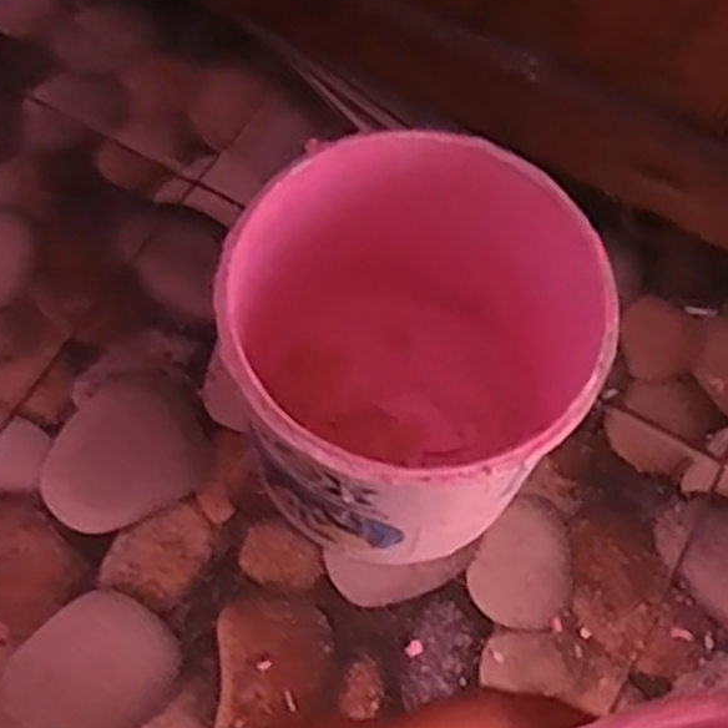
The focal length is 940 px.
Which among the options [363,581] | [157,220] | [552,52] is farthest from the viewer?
[157,220]

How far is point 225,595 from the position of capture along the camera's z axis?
552 mm

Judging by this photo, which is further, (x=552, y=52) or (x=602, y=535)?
(x=602, y=535)

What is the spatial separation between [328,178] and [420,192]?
64 millimetres

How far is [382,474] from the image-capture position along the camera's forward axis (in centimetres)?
39.4

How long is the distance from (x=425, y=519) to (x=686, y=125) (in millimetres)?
246

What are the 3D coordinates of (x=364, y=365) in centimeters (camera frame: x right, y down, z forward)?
(0.0, 0.1, 60.5)

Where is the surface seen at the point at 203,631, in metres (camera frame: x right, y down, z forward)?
(-0.093, 0.155, 0.545)

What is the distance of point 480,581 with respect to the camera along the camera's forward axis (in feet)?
1.847

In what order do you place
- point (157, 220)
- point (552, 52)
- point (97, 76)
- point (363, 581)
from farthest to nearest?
point (97, 76), point (157, 220), point (363, 581), point (552, 52)

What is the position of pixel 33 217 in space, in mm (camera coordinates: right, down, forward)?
(-232, -103, 653)

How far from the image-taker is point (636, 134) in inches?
20.16

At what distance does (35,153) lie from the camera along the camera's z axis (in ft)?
2.189

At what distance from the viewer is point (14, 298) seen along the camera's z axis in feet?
2.040

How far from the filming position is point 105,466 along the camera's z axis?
58.0 centimetres

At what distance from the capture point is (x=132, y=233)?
64.3 cm

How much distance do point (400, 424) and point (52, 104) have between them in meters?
0.351

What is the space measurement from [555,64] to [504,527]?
0.270m

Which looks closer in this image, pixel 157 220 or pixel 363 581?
pixel 363 581

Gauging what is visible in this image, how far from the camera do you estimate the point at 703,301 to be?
0.639 meters

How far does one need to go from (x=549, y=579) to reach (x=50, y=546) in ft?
0.984

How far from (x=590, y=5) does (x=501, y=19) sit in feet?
0.166
